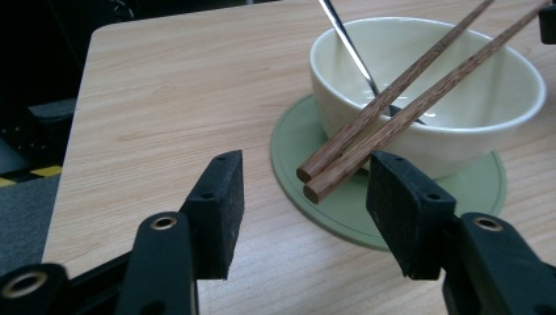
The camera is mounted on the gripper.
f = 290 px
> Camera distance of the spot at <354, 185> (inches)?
7.1 in.
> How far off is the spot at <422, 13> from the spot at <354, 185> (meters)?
0.324 m.
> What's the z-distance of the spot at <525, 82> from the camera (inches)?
6.0 in.
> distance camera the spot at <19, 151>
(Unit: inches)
40.7 in.
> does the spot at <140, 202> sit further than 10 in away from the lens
No.
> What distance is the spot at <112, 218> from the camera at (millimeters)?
171 mm.
